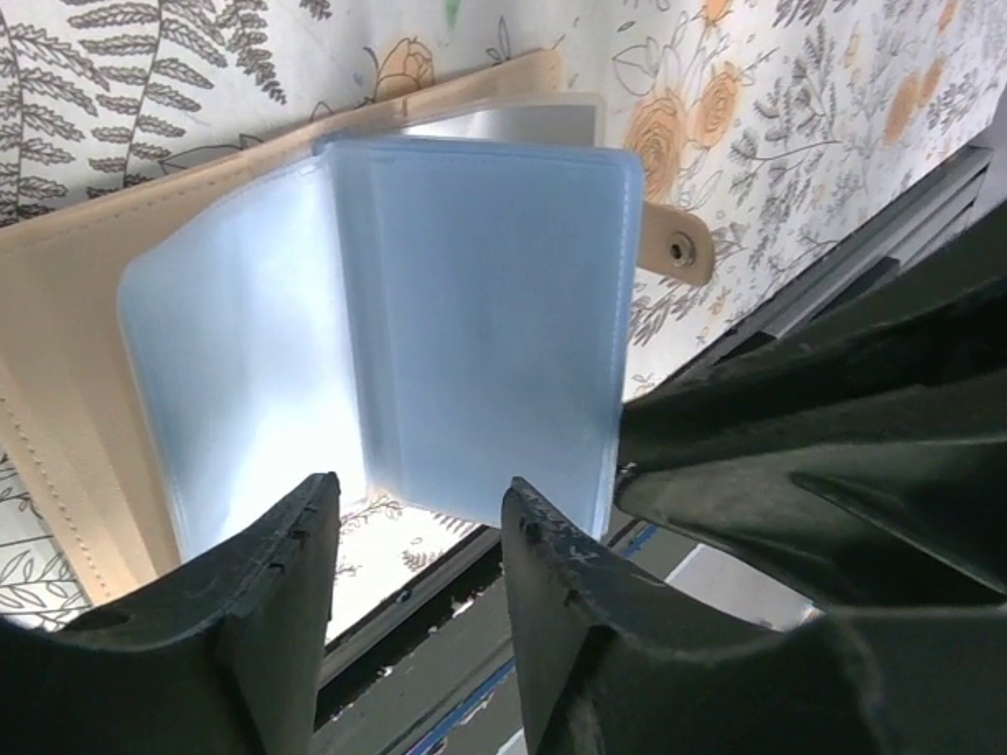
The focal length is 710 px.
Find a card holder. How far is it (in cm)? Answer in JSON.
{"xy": [373, 317], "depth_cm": 15.9}
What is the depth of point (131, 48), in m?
0.120
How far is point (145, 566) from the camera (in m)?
0.163
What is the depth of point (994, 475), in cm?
13.6
